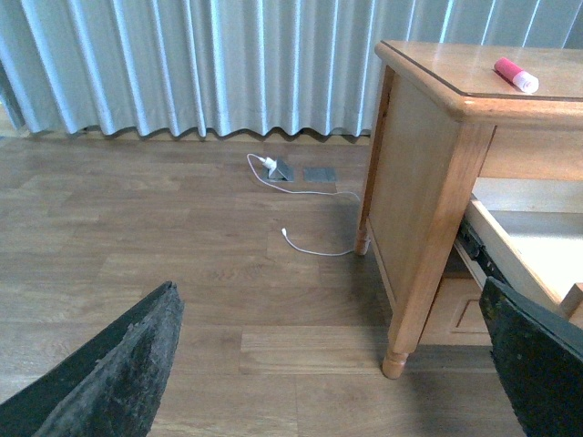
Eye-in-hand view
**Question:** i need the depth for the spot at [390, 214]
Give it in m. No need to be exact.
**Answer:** Maybe 0.68 m.

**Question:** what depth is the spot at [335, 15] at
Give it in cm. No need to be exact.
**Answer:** 141 cm, roughly.

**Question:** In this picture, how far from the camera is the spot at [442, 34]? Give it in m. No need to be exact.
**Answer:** It's about 1.45 m away.

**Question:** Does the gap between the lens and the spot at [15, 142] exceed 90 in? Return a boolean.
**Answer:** false

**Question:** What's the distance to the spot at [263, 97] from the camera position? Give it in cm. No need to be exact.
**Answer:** It's 158 cm away.

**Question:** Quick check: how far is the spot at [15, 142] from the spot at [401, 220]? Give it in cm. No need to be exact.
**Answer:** Best guess: 174 cm.

